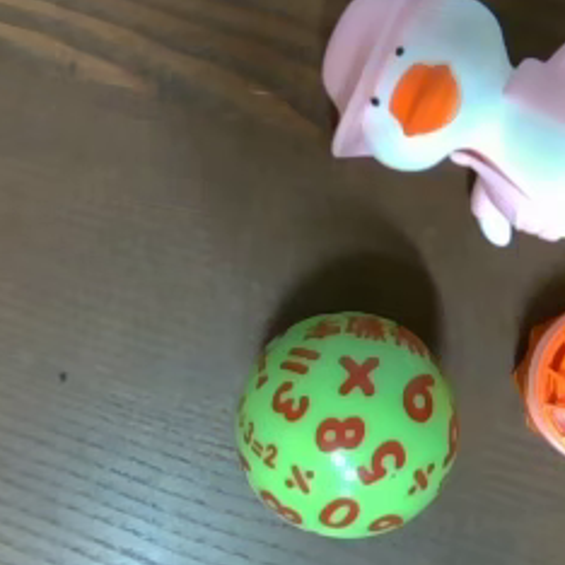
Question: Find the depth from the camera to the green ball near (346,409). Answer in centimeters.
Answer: 20.6

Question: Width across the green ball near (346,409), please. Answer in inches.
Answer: 2.4

